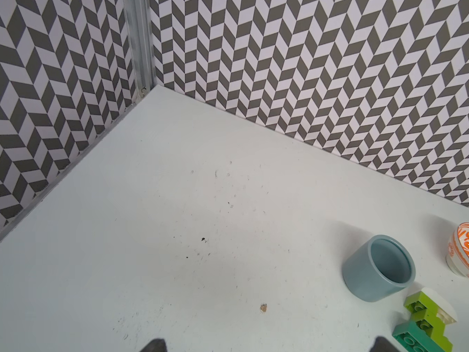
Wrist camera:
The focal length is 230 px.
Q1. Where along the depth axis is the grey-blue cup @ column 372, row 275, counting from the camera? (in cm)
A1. The camera is 32.2cm from the grey-blue cup @ column 372, row 275.

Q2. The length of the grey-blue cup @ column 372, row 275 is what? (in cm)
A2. I'd put the grey-blue cup @ column 372, row 275 at 10.0cm.

